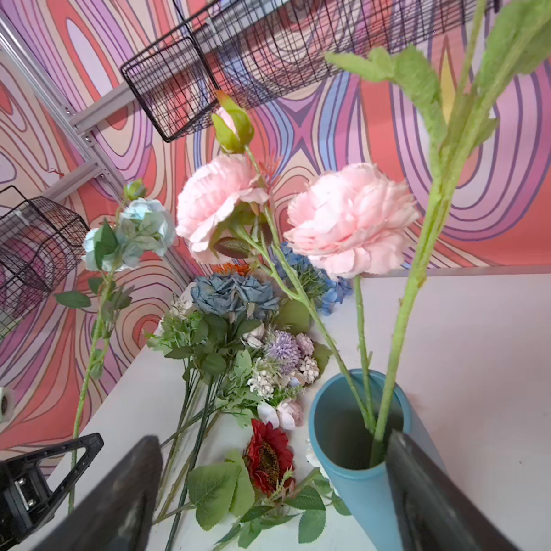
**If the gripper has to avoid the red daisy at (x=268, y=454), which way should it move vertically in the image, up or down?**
up

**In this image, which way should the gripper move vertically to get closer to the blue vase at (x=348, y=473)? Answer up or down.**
down

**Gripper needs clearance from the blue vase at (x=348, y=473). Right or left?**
left

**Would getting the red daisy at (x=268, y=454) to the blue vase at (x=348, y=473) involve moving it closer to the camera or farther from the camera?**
closer

